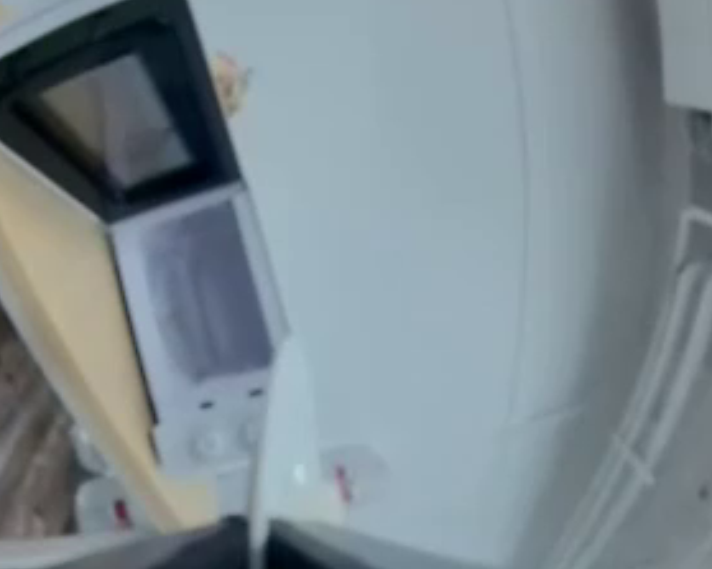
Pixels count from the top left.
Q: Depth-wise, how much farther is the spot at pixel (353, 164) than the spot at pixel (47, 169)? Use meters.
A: 1.02 m
